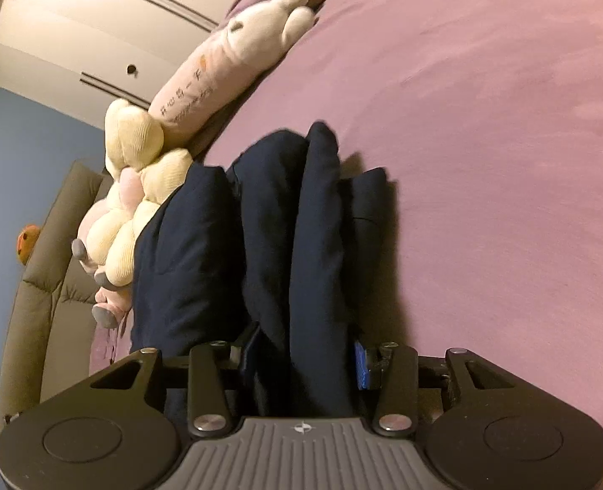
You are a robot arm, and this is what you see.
| distance camera to pixel (x=502, y=252) | 13.0 centimeters |
| depth order pixel (x=514, y=253) vs pixel (x=411, y=298) - farther | Pixel (x=411, y=298) |
| measured depth of pixel (x=439, y=146) | 18.4 centimeters |
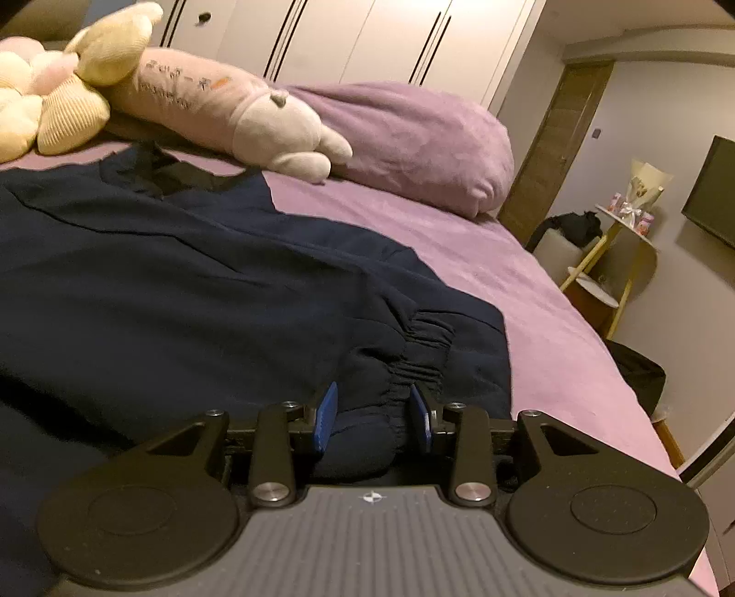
| distance camera to pixel (x=272, y=520) | 4.8 centimeters |
| depth order pixel (x=572, y=274) vs pixel (x=265, y=138) - farther | Pixel (x=572, y=274) |
| measured depth of pixel (x=521, y=522) | 4.5 centimeters |
